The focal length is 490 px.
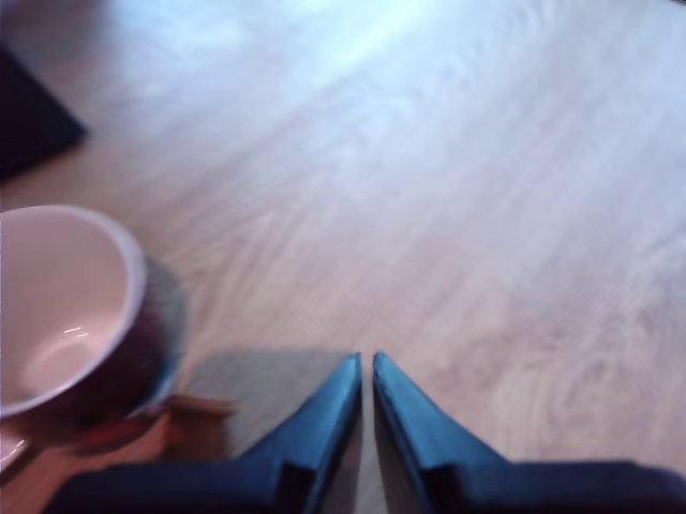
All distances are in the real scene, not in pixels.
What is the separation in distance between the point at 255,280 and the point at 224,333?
0.039m

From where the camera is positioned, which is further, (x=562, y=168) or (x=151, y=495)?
(x=562, y=168)

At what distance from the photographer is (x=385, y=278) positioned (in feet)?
0.962

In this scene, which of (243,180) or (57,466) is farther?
(243,180)

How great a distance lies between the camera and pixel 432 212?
32.8 cm

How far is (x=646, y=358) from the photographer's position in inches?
10.36

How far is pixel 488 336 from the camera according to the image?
270 mm

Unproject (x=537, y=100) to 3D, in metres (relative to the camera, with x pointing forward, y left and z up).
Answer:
(0.410, -0.164, 0.132)

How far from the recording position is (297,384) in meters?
0.250

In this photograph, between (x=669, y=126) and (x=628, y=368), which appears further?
(x=669, y=126)

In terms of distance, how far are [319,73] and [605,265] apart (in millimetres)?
278

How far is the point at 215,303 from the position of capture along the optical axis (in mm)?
280

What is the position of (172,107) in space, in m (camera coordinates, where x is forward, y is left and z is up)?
(0.394, 0.137, 0.121)

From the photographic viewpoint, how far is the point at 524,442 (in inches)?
9.24

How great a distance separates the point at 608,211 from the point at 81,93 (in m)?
0.411

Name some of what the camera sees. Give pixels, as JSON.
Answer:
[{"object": "capsule", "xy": [198, 412]}]

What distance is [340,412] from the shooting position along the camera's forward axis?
96 millimetres

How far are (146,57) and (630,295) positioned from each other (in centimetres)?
42.6
